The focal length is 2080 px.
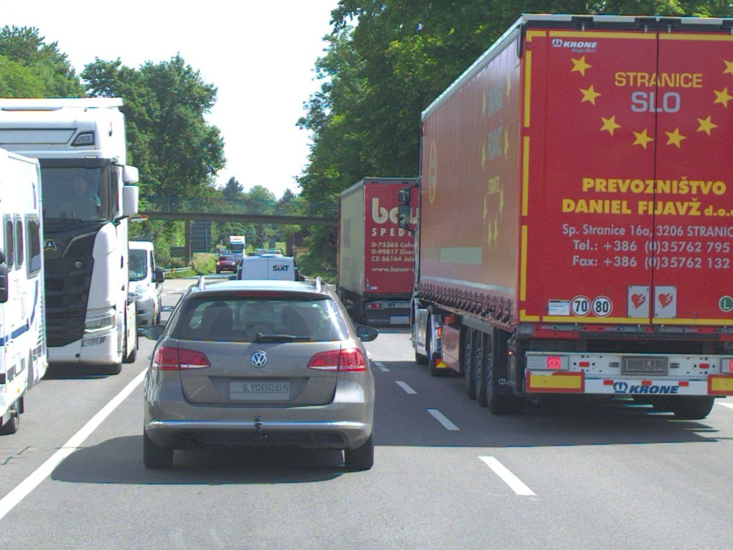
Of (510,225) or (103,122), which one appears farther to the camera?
(103,122)

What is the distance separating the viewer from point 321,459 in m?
14.7

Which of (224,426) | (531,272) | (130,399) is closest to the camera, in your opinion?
(224,426)

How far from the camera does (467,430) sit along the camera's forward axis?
21029mm

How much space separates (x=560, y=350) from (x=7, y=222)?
5.64 m

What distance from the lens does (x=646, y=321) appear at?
19327mm

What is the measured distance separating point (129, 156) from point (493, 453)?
11648 mm

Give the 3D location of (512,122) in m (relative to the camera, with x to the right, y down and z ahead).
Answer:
(1.55, -1.60, 22.15)

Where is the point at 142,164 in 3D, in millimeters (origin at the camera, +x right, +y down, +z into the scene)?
(-3332, -1635, 30907)

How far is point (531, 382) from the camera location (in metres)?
19.8

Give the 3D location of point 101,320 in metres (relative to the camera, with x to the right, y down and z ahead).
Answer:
(-3.63, 0.62, 28.44)

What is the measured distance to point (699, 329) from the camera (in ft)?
63.5

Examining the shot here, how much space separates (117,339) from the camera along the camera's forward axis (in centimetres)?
2858

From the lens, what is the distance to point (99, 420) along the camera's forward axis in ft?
71.5

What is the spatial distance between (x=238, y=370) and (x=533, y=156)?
6.02m

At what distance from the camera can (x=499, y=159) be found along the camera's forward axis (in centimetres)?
2371

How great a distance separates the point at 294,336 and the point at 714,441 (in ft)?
22.4

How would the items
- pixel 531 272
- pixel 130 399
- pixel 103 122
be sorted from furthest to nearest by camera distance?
1. pixel 103 122
2. pixel 130 399
3. pixel 531 272

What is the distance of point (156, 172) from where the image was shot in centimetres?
2910

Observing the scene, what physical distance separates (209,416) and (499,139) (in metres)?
9.85

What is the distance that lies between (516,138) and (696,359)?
9.79ft

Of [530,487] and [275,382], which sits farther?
[275,382]
